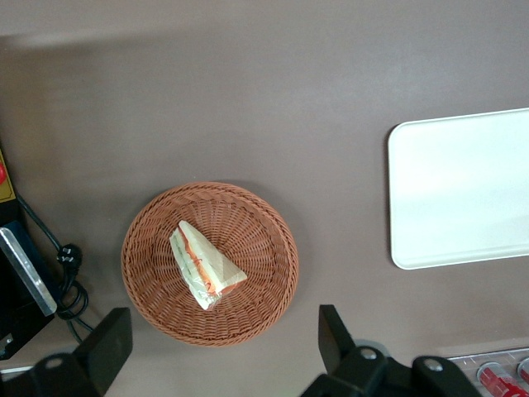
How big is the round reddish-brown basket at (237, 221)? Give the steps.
Physical size ≈ 28.7 cm
Opposite edges: (122, 264), (297, 264)
Size in pixels = 297 − 122 = 175 px
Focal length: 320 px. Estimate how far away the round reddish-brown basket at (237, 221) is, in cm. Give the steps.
Depth = focal length × physical size ÷ size in pixels = 320 × 28.7 ÷ 175 = 52.5 cm
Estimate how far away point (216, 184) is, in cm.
49.8
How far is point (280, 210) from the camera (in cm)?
56.8
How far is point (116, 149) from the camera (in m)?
0.537
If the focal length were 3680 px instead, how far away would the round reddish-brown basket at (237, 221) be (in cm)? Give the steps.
Depth = focal length × physical size ÷ size in pixels = 3680 × 28.7 ÷ 175 = 603.5 cm
